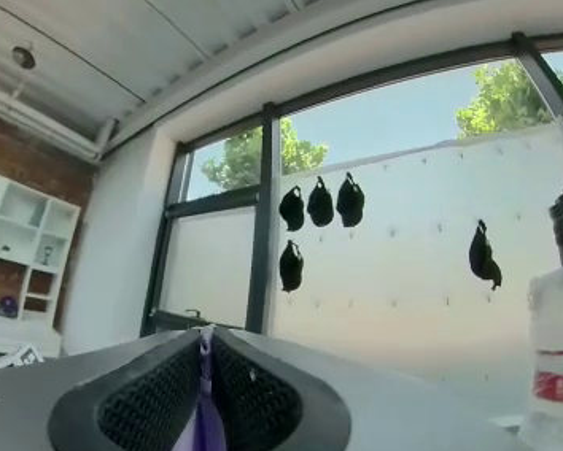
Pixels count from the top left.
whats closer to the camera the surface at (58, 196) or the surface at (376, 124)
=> The surface at (376, 124)
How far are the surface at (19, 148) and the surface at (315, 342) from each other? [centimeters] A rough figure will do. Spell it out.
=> Two hundred ninety-four centimetres
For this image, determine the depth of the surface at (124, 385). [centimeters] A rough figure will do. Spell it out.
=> Five centimetres
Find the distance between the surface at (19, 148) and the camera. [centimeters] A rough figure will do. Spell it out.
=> One hundred thirty-five centimetres
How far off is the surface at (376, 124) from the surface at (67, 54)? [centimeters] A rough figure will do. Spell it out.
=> Two hundred thirty-one centimetres
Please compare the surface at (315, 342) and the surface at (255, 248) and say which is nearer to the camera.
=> The surface at (315, 342)
